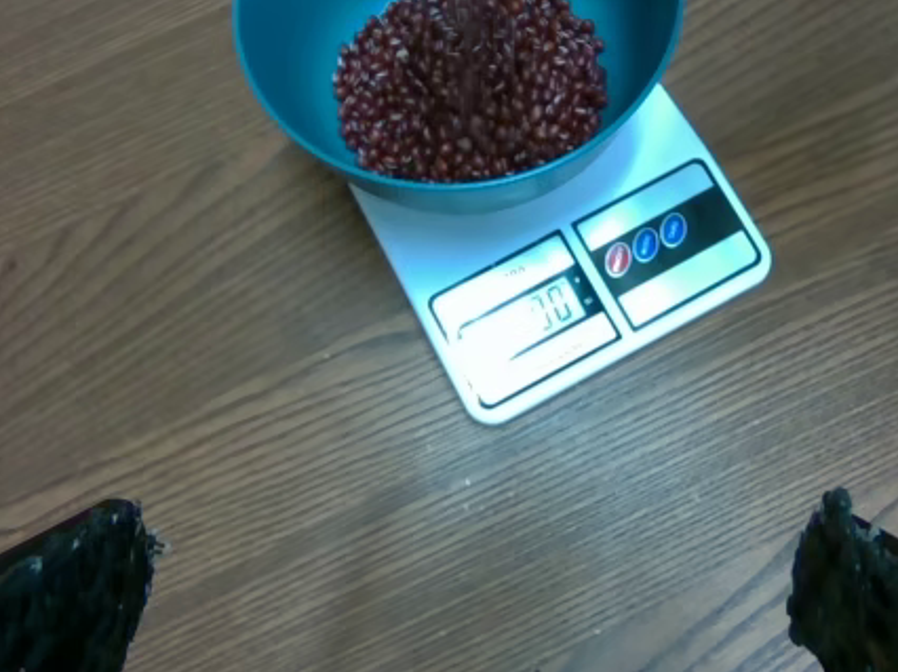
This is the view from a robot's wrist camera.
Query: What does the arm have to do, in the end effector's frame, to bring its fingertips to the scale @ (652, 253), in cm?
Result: right by 7.6 / down by 4.4 / forward by 21.2
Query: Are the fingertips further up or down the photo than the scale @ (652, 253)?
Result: down
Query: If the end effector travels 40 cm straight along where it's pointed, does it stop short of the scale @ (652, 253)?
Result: no
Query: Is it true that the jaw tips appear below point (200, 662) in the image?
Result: no
